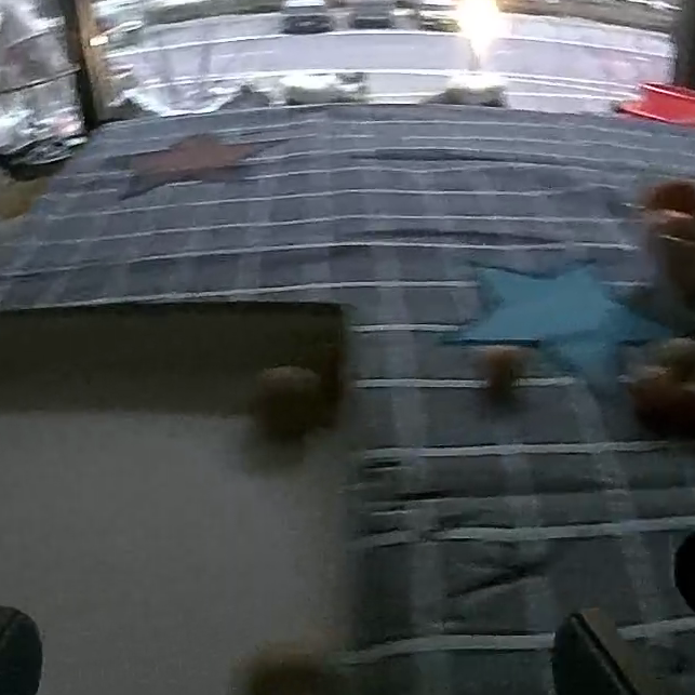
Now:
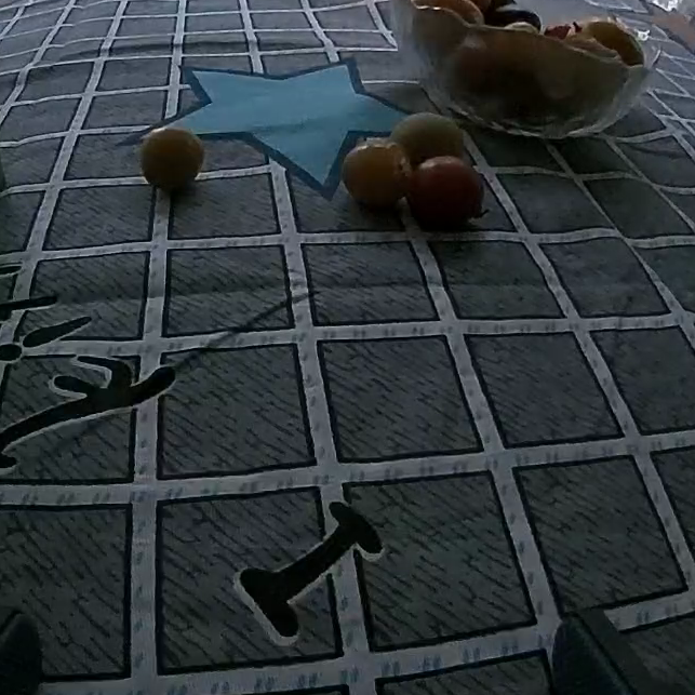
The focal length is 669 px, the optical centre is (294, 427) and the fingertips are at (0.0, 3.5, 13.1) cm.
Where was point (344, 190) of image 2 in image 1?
[628, 402]
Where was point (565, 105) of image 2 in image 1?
out of view
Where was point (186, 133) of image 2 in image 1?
[507, 346]
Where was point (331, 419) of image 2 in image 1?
[649, 590]
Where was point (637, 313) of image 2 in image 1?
out of view
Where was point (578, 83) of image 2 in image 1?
out of view
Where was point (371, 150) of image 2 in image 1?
[652, 376]
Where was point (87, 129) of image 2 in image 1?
[405, 324]
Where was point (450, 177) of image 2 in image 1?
out of view
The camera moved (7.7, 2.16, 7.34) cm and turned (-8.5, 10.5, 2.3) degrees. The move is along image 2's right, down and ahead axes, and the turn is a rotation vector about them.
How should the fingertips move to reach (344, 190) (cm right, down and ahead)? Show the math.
In image 1: (628, 402)
Lens distortion: too large to triangulate
Depth ~ 21.5 cm
Right of the camera ~ 1.7 cm
Down from the camera ~ -7.9 cm
From the fingertips = (right, down, depth) - fingertips = (1.7, -7.9, 21.5) - (0.0, 3.5, 13.1) = (1.7, -11.4, 8.4) cm
Would the fingertips close on that exact spot? no
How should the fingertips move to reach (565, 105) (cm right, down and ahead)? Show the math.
In image 1: out of view, so can't triangulate
Depth ~ 23.5 cm
Right of the camera ~ 11.1 cm
Down from the camera ~ -13.2 cm
From the fingertips = (right, down, depth) - fingertips = (11.1, -13.2, 23.5) - (0.0, 3.5, 13.1) = (11.1, -16.7, 10.4) cm
Would the fingertips close on that exact spot? no
